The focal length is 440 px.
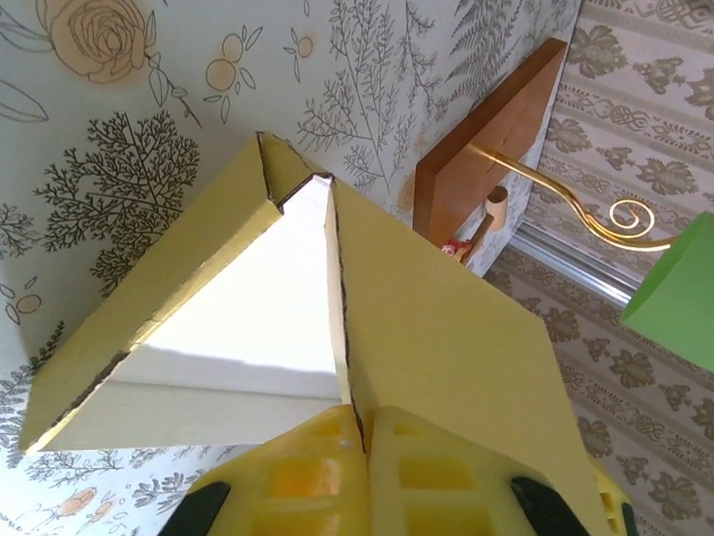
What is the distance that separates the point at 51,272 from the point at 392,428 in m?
0.13

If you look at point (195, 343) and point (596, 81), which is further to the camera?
point (596, 81)

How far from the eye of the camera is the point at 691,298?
0.23 meters

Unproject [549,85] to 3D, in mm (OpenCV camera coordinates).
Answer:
(186, -177, 423)

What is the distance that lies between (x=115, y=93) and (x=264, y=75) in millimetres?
59

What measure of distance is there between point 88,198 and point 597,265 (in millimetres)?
837

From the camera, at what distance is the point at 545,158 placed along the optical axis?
66.7 centimetres

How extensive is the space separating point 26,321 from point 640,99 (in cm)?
58.3

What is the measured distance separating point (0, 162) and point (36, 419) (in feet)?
0.29

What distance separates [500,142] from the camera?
39.8cm

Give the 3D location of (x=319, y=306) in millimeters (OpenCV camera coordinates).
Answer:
(-20, 20, 230)

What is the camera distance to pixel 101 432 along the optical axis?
0.594 ft

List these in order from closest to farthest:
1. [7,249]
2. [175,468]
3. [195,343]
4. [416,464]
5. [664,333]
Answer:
[416,464] → [7,249] → [195,343] → [664,333] → [175,468]

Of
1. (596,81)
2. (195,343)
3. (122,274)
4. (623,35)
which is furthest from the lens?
(596,81)

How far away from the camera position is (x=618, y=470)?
0.69 m

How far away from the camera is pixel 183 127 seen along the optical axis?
15.8 cm

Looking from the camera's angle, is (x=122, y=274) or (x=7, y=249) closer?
(x=7, y=249)

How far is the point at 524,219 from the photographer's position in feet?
2.75

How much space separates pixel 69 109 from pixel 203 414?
0.531ft

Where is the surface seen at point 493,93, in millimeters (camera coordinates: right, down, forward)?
(114, -146, 367)

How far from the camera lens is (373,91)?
0.774 feet

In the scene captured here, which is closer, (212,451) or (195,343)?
(195,343)

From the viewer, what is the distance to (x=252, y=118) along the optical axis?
18.1 cm
